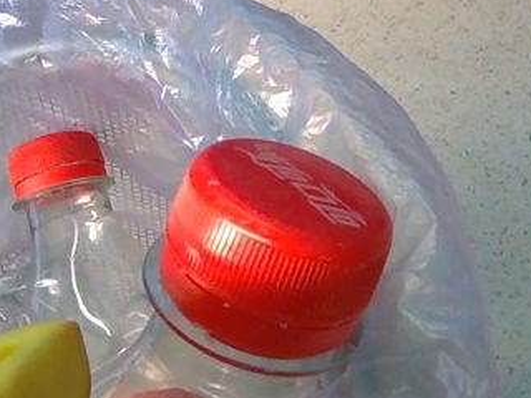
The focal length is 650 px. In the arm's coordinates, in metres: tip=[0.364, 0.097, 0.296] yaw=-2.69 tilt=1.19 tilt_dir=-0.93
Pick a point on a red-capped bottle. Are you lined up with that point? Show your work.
Red-capped bottle: at (274, 241)
Where the gripper would land if lowered straight down: (327, 353)
Offset right in the image ≈ 0.002 m
Offset up in the image ≈ 0.007 m
Image right, in the arm's axes = (cos(yaw), sin(yaw)) = (cos(-2.69), sin(-2.69)) = (-0.900, -0.436)
Image up, in the arm's axes = (-sin(yaw), cos(yaw)) = (0.436, -0.900)
Move = offset right × image right + offset up × image up = 0.002 × (-0.900, -0.436) + 0.007 × (0.436, -0.900) = (0.001, -0.007) m
New position = tip + move = (0.364, 0.097) + (0.001, -0.007) = (0.365, 0.090) m
Length of the move = √(0.001² + (-0.007)²) = 0.007 m
Lined up (within 0.02 m)? 0.007 < 0.02, so yes
